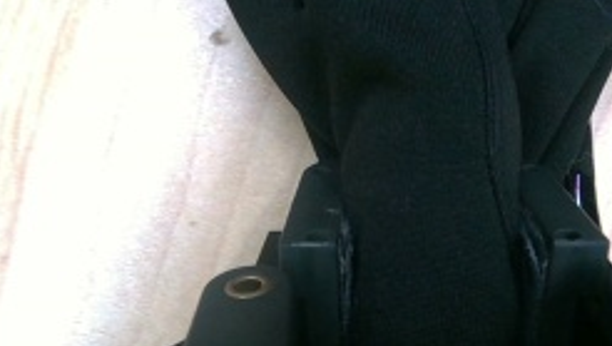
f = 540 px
how much further back is the surface at column 60, row 165 compared to the bunched cloth @ column 426, row 222
Use cm. A rough figure will do. Write numbers in words.
Four centimetres.
Which is the far one, the surface at column 264, row 78 or the surface at column 491, row 327?
The surface at column 264, row 78.
Looking at this photo, what's the depth of the surface at column 446, row 267, in cm? A rough figure will do. Write numbers in words.
Eight centimetres.
From this vantage point, how far off is the surface at column 8, row 46, in cm? A rough figure will do. Write numbers in words.
Thirteen centimetres.
Quick one: depth of the surface at column 110, row 187, in cm? A rough figure will do. Write numbers in words.
Twelve centimetres.
